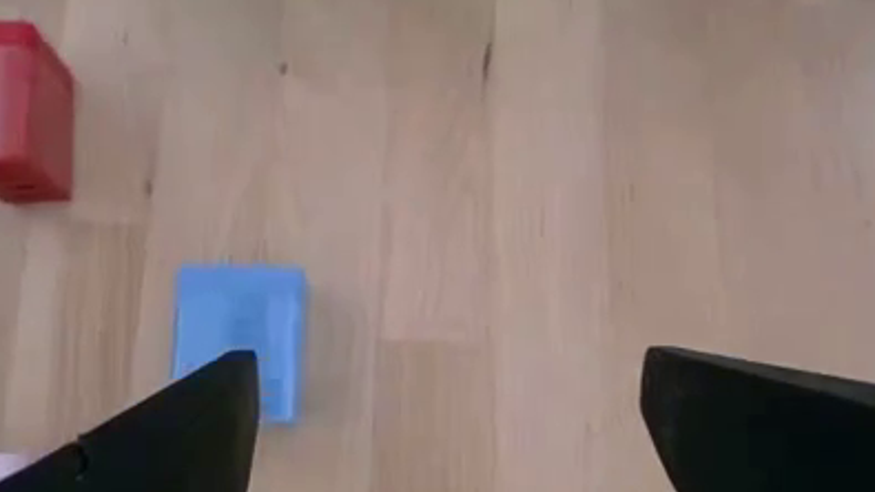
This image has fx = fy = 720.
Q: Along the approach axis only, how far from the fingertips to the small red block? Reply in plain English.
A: Roughly 15.9 centimetres ahead of the tips.
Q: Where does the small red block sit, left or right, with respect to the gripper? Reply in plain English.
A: That's left.
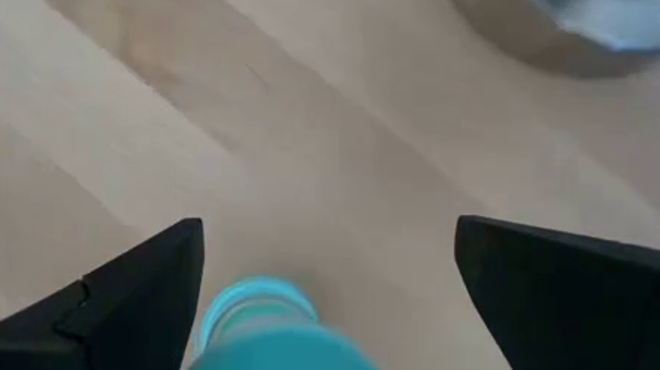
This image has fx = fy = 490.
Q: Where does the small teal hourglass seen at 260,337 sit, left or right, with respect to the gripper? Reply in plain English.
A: That's left.
